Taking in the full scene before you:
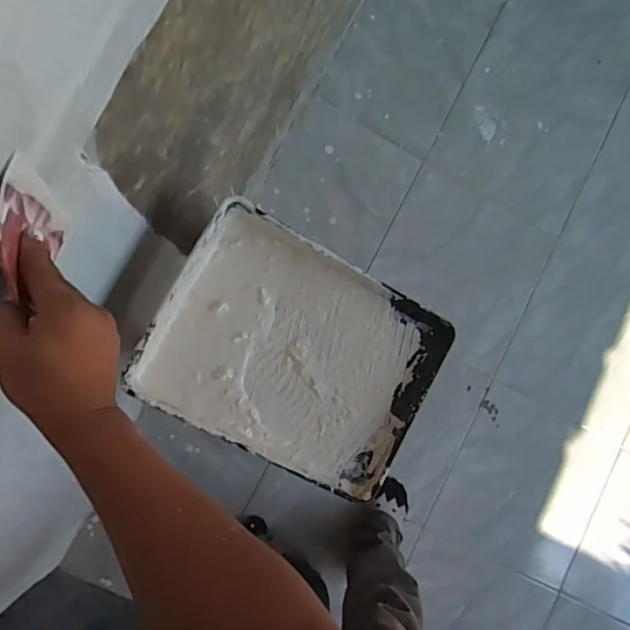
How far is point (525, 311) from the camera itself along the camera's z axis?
1184 millimetres

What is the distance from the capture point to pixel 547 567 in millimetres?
1128

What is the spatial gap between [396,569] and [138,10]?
937 mm

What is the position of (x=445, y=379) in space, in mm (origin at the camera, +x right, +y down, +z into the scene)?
(316, 156, 1137)

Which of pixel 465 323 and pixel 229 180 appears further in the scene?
pixel 465 323

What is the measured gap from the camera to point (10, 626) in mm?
1094

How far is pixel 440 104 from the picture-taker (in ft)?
3.93

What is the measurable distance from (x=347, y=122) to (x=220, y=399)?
31.48 inches

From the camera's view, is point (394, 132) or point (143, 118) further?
point (394, 132)

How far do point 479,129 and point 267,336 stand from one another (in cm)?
85.1

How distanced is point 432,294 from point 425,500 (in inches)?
19.36

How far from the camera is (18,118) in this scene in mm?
363

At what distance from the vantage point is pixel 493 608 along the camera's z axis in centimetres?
110.4

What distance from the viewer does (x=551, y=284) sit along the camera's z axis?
3.884ft

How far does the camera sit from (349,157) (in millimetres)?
1187

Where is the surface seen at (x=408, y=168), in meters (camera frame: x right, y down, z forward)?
(0.230, -0.346, 1.188)

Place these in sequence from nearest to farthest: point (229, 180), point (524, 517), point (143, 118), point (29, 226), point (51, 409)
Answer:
point (51, 409), point (29, 226), point (143, 118), point (229, 180), point (524, 517)

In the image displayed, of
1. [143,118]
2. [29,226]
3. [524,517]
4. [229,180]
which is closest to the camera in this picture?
[29,226]

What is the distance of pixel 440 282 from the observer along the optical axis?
1.18 m

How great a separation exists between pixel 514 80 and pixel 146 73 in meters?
1.03

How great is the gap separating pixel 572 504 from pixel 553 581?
0.20 meters

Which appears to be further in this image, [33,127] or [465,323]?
[465,323]

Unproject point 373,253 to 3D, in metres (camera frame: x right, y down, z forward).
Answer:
(0.145, -0.143, 1.179)
